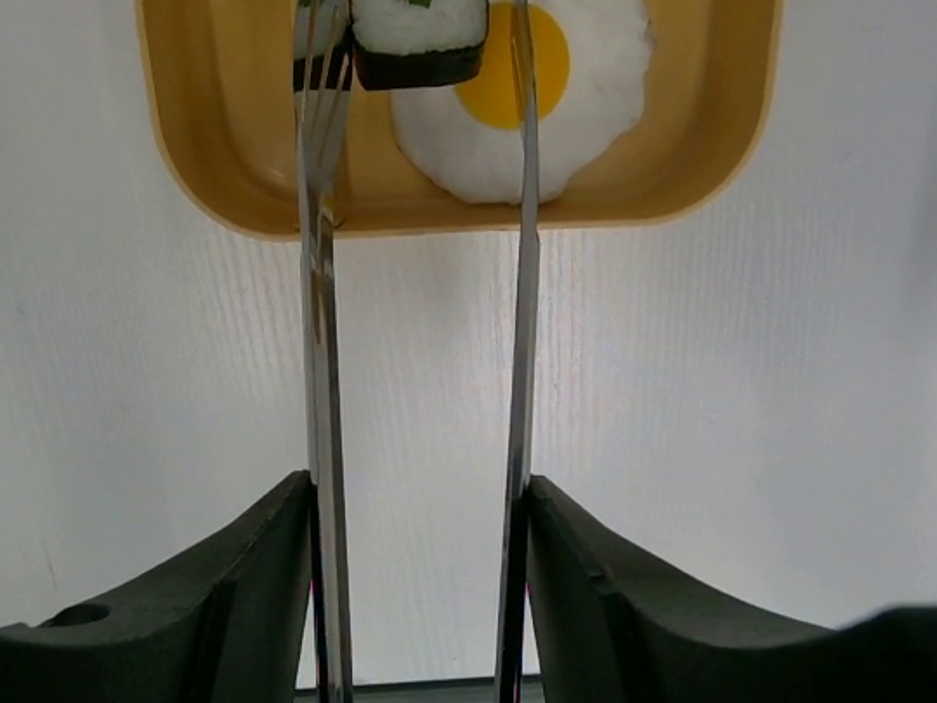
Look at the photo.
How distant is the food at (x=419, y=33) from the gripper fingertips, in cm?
14.3
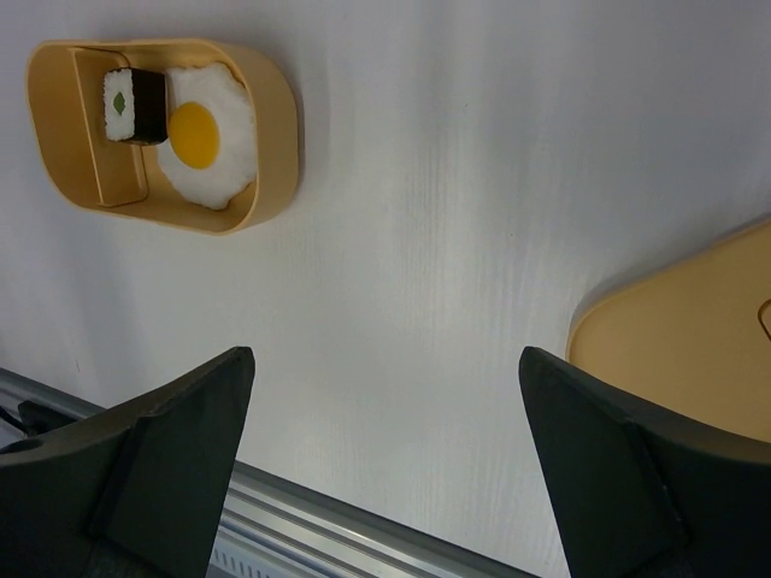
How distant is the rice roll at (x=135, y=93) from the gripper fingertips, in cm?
23.6
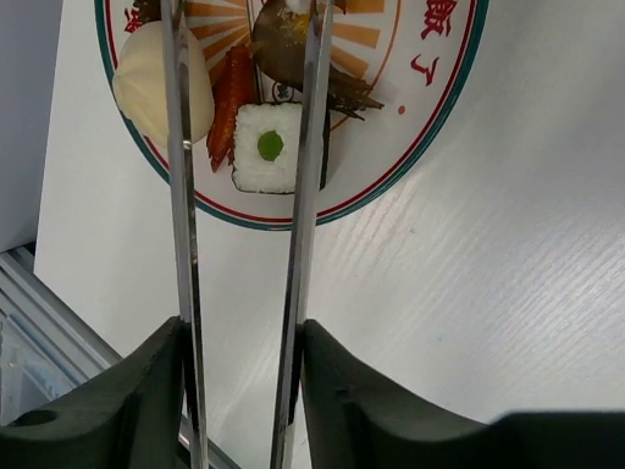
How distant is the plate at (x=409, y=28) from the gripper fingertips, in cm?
14.0
